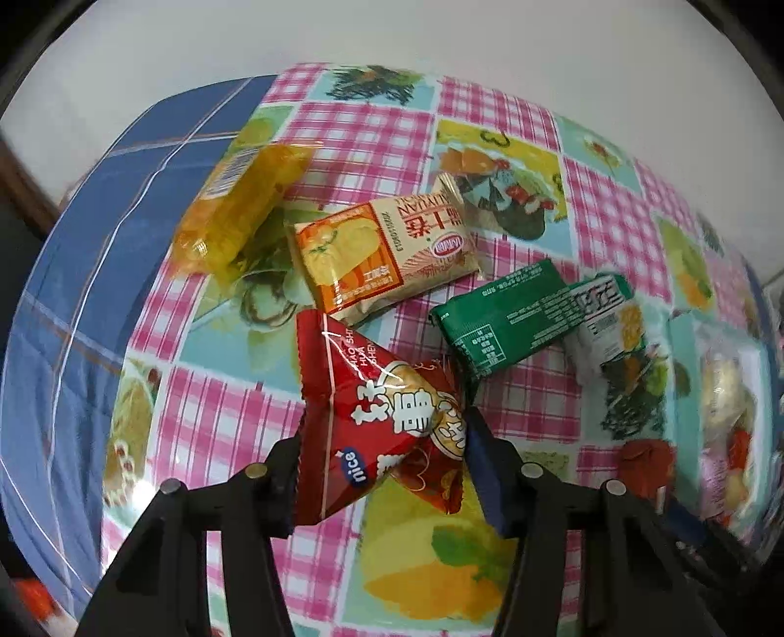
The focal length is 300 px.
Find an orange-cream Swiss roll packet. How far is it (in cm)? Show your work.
Location: (382, 255)
Opposite edges: (370, 201), (403, 300)
Size in the image = sqrt((403 - 370)^2 + (300 - 201)^2) = 104 px
Real size ≈ 5.2 cm
Depth = focal length * real size / size in the image = 300 * 5.2 / 104 = 15.0 cm
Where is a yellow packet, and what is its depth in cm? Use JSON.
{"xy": [240, 206], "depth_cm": 13.5}
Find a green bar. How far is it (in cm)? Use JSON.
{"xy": [509, 319], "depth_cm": 13.5}
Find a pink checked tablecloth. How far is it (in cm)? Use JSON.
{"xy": [215, 421], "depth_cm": 13.7}
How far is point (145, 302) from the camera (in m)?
0.155
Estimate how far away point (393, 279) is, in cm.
14.0
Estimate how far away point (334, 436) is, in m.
0.091
